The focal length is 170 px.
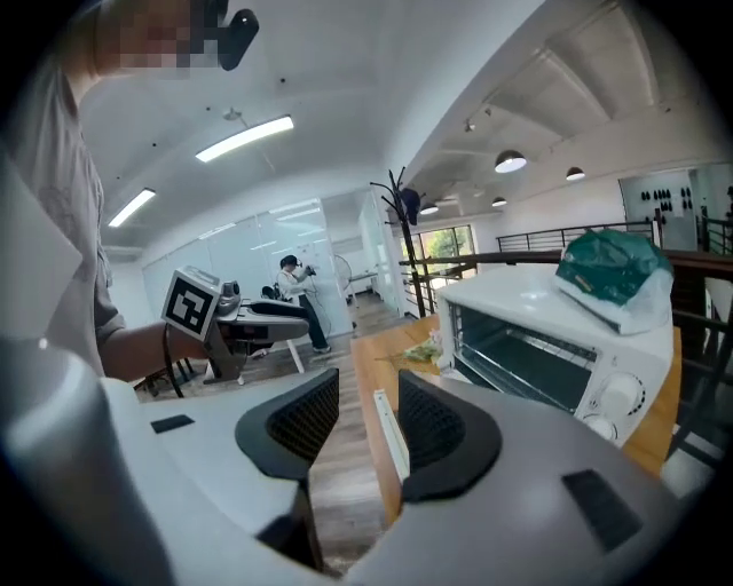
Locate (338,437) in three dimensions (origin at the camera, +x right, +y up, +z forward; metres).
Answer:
(-0.201, -1.074, 1.020)

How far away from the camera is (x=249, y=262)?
8.277 ft

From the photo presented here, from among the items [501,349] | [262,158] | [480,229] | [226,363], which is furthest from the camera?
[480,229]

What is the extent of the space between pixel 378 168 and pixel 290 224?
1730 millimetres

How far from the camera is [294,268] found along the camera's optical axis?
2.27m

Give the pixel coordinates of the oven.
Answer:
(551, 343)

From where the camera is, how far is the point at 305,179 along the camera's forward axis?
244.2 cm

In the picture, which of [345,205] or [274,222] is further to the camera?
[345,205]

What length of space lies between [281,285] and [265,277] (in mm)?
631

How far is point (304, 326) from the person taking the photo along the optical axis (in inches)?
8.67

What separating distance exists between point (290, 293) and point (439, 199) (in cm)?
469.4

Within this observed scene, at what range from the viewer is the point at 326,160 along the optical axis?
2.42 meters

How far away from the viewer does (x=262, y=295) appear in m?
2.30

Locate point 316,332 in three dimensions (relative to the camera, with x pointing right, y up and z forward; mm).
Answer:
(-708, -612, 2381)

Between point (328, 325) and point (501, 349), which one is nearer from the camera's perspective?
point (501, 349)

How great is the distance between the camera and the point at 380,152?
230.0 cm

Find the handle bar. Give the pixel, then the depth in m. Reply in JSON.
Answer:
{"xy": [391, 434], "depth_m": 0.270}

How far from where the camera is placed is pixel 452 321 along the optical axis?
397 mm

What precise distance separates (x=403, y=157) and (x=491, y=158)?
3.96m
